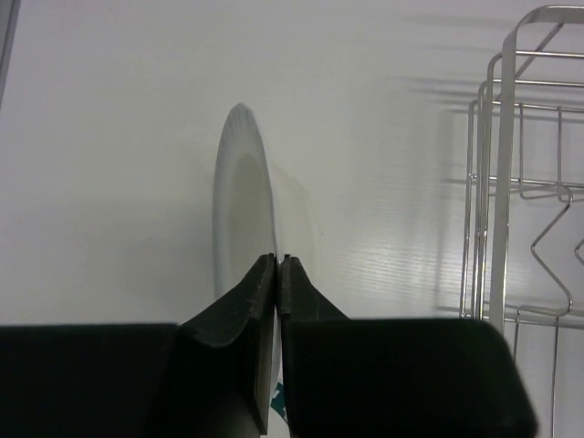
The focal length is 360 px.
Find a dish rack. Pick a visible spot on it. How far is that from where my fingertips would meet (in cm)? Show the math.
Where the fingertips would meet: at (279, 264), depth ≈ 14.9 cm
Dish rack: at (526, 109), depth ≈ 30.6 cm
Ahead = object depth - fingertip depth = 30.6 - 14.9 = 15.7 cm
Right of the fingertips ≈ 20.6 cm
Down from the fingertips ≈ -11.3 cm
Total distance = √(ahead² + right² + down²) = √(15.7² + 20.6² + (-11.3)²) = 28.3 cm
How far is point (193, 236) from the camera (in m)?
0.298
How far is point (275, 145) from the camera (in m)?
0.307
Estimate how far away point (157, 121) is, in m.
0.313
